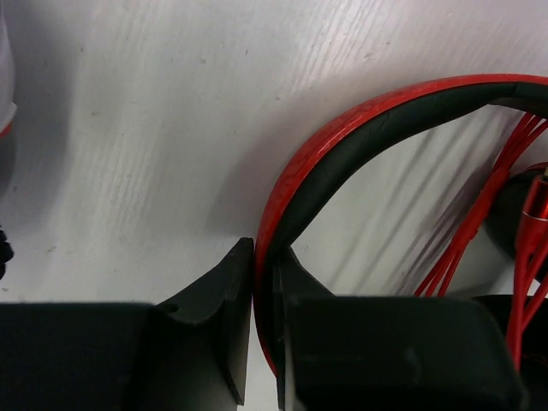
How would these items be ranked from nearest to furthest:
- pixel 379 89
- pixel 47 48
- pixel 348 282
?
pixel 47 48, pixel 379 89, pixel 348 282

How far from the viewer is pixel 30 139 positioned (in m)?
0.13

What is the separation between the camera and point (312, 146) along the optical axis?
0.12m

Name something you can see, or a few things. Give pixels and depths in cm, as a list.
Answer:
- headband (342,145): 11.3 cm

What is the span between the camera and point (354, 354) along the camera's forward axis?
31 millimetres

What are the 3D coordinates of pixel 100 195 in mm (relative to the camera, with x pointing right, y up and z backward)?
(-74, 6, -141)

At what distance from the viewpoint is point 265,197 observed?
155mm

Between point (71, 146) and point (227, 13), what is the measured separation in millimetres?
79

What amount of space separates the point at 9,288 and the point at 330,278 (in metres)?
0.15

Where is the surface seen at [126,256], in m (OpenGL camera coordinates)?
(-0.070, -0.022, -0.155)

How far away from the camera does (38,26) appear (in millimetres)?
112

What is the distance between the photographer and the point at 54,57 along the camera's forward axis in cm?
11.6

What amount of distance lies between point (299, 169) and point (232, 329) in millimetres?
58

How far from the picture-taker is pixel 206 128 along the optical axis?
136mm

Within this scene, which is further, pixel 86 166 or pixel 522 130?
pixel 522 130

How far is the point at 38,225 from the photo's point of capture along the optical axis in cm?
14.1

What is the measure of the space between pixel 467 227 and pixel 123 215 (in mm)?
164

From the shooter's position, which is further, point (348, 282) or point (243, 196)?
point (348, 282)
